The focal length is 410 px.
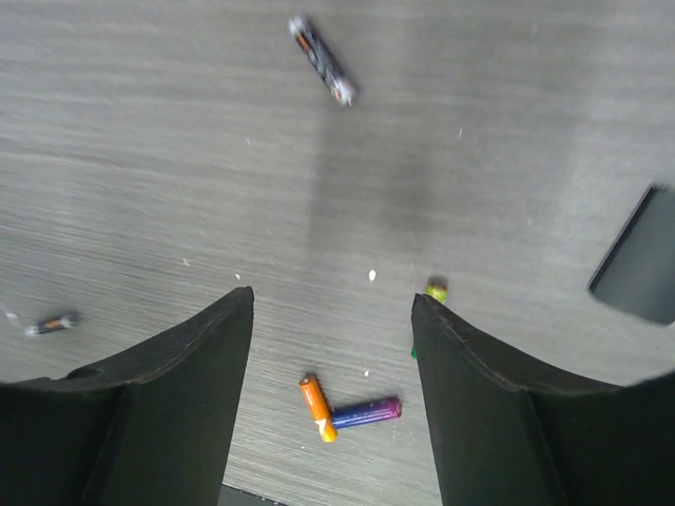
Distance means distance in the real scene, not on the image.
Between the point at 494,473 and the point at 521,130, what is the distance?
15.2 cm

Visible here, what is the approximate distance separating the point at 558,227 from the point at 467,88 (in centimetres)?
7.6

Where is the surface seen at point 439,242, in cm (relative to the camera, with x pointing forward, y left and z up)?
(20.6, -5.0, 0.5)

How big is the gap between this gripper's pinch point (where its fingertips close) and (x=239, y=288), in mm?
36

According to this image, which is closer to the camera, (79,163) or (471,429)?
(471,429)

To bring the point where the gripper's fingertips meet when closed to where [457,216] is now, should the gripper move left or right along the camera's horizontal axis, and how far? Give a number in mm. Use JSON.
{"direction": "right", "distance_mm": 60}

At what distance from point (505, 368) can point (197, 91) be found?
0.20 meters

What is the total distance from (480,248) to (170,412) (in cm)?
16.3

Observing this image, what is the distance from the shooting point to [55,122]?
0.24 metres

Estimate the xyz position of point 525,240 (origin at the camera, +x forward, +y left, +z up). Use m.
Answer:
(0.196, -0.089, 0.006)

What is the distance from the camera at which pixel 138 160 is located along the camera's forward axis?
0.774ft

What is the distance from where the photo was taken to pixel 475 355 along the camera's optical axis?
8.9 cm

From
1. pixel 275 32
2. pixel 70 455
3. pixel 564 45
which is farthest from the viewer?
pixel 275 32

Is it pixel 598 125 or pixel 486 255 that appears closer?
pixel 598 125

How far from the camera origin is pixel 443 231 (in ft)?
0.67

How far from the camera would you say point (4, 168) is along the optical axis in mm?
262

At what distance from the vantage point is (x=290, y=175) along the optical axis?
21.5 cm

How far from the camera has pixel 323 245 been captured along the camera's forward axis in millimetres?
223

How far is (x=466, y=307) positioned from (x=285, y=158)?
0.398 feet

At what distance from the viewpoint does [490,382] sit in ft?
0.25

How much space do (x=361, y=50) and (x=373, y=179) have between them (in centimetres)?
5.9

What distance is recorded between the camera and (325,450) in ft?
0.88

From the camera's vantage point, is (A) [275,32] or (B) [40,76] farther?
(B) [40,76]

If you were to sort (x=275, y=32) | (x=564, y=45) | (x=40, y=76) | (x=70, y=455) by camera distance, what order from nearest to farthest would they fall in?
(x=70, y=455) → (x=564, y=45) → (x=275, y=32) → (x=40, y=76)

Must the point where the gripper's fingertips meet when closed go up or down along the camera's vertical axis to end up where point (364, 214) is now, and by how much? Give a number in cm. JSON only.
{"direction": "up", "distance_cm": 3.8}

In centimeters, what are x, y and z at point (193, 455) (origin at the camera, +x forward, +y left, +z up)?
(9.2, 3.3, -4.6)

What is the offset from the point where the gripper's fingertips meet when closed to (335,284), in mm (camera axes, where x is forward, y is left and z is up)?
(79, -1, 1)
